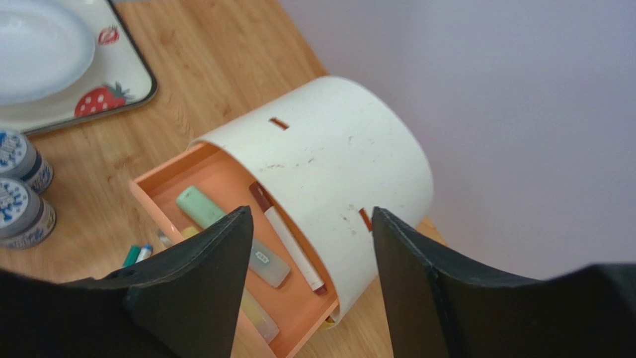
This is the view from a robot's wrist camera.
The sideways direction that takes the gripper away from the green highlighter at x=205, y=207 is right.
To line up with the drawer at x=223, y=175, the gripper should sidestep left.
